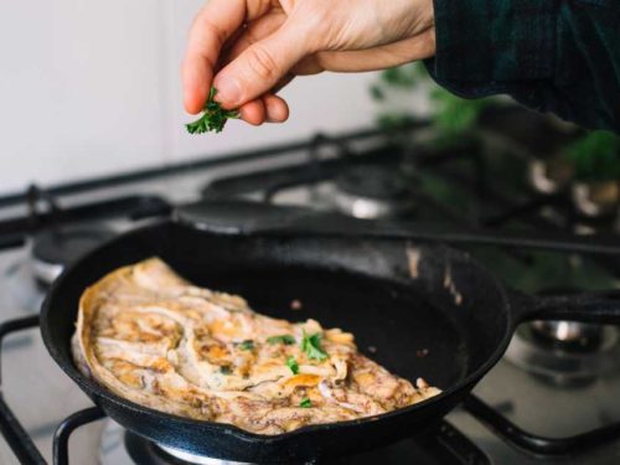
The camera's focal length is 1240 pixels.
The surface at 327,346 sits 0.717 m from the camera.
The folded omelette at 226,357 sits 0.705 m from the camera.
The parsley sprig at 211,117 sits 0.686 m from the camera.
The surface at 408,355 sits 0.743 m from the camera.
